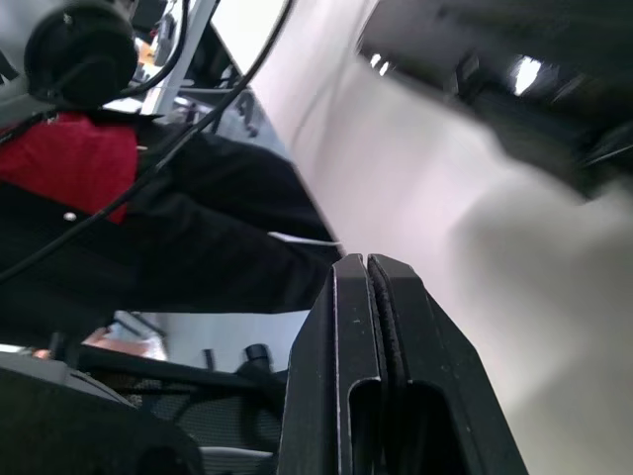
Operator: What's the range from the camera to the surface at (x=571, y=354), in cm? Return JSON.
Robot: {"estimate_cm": 10.0}
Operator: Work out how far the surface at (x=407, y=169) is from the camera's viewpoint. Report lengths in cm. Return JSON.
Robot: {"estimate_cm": 16.3}
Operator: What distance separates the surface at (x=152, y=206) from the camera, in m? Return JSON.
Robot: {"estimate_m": 0.581}
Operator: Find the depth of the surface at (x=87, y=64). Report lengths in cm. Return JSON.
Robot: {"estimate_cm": 22.2}
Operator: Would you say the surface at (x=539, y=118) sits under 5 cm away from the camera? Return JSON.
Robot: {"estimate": false}
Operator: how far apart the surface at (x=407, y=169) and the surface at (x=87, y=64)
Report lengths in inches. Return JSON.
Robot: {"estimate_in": 7.6}
